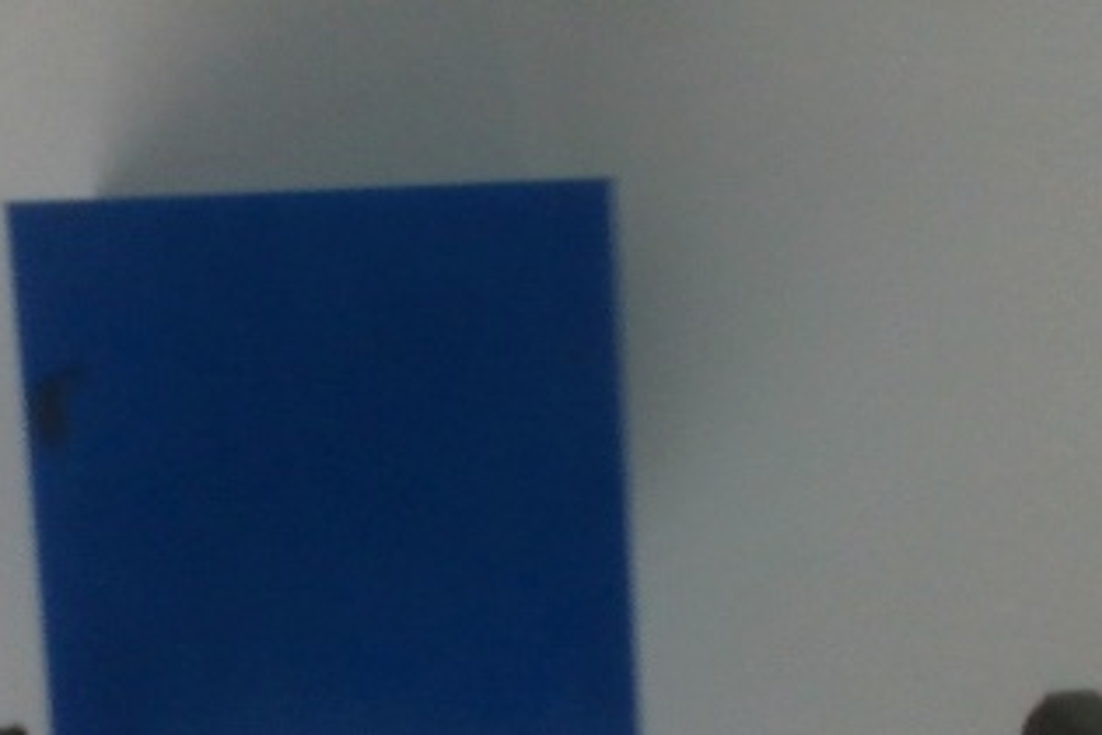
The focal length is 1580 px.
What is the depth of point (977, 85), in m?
0.190
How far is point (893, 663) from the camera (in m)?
0.196
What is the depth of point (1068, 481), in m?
0.196
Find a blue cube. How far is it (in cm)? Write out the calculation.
Pixel: (323, 365)
Endpoints: (35, 501), (622, 471)
Apparent size = √((622 - 35)² + (501 - 471)²) = 588 px
Physical size ≈ 5.1 cm
Distance from the camera = focal length · physical size / apparent size = 1580 · 5.1 / 588 = 13.7 cm
